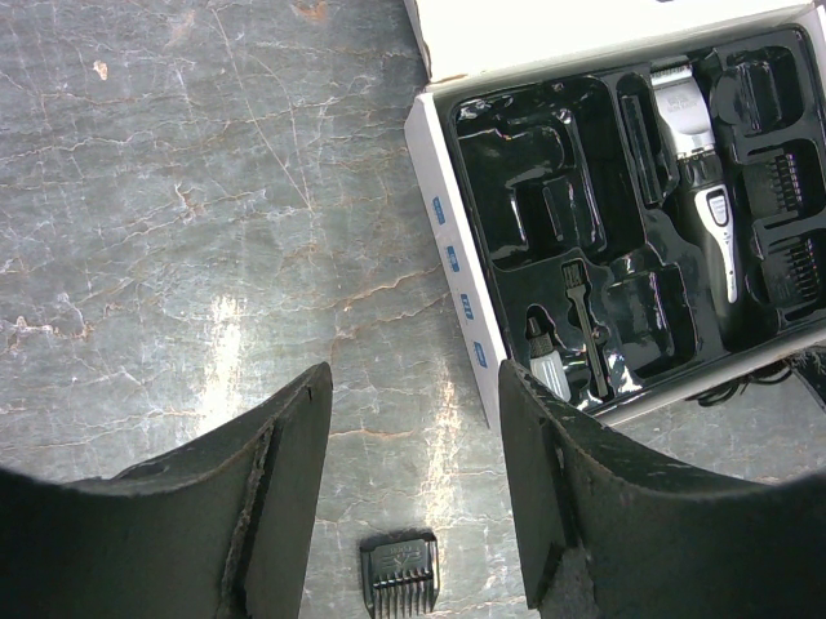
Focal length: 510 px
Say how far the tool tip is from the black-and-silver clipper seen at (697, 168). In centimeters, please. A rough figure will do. 26 cm
